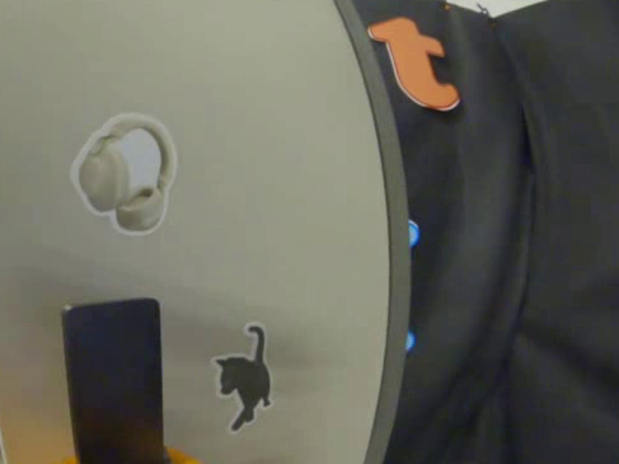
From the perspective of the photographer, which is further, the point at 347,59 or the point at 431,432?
the point at 431,432

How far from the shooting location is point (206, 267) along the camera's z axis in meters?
0.173

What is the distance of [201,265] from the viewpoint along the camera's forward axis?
6.74 inches

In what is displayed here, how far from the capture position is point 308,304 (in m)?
0.216

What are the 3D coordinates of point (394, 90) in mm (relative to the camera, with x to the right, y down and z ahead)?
(200, -317, 785)

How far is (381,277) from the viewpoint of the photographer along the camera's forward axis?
259mm

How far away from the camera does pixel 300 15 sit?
9.44 inches

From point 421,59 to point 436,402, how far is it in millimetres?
802

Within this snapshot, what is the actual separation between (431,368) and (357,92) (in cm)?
68.2

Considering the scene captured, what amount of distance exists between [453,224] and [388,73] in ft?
1.156

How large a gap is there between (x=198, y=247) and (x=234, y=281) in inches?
1.02

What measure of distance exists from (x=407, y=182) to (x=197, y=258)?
0.657 m

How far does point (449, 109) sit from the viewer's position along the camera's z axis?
821 mm

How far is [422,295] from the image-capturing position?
76.6 cm

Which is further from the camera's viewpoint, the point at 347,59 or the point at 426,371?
the point at 426,371

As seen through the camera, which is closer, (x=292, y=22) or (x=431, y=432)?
(x=292, y=22)

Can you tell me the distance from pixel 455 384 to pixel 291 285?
759 millimetres

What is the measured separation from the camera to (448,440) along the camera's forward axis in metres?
0.825

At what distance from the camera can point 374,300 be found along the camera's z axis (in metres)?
0.253

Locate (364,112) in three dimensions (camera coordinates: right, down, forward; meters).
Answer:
(0.043, -0.088, 0.263)

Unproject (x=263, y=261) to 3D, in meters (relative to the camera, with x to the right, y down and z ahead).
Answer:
(-0.022, 0.016, 0.195)
